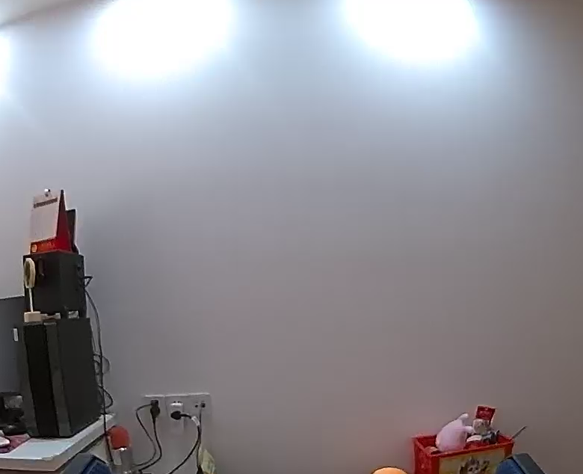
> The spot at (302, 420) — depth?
approximately 1.52m
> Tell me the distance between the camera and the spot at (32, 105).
approximately 1.69m
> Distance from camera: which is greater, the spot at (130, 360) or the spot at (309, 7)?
the spot at (309, 7)
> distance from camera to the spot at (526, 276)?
approximately 1.64m
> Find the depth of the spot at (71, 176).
approximately 1.64m
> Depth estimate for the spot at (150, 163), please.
approximately 1.66m
